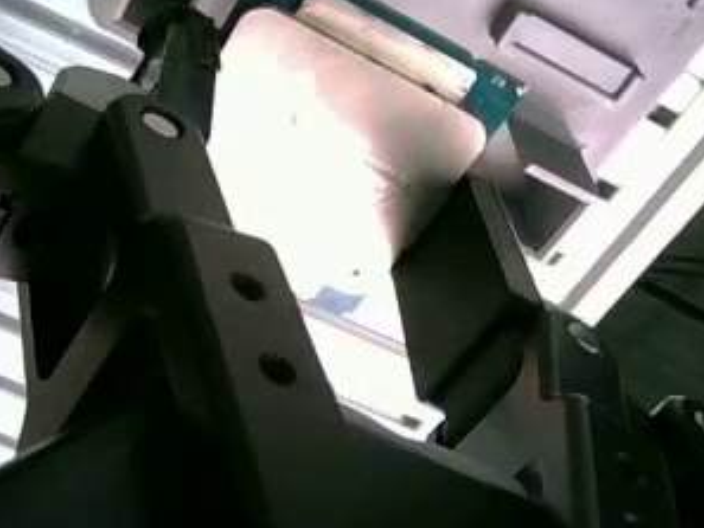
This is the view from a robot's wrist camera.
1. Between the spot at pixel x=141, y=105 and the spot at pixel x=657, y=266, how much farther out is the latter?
129.2 cm.
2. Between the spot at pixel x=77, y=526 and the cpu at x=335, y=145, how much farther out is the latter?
7.8 cm.
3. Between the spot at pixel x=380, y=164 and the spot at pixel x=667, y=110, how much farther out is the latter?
24.8 cm.
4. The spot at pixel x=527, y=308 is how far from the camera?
13.3 cm.
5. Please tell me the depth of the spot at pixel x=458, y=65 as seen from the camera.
14.4 cm.
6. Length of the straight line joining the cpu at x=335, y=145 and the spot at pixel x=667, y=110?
28.7 cm.
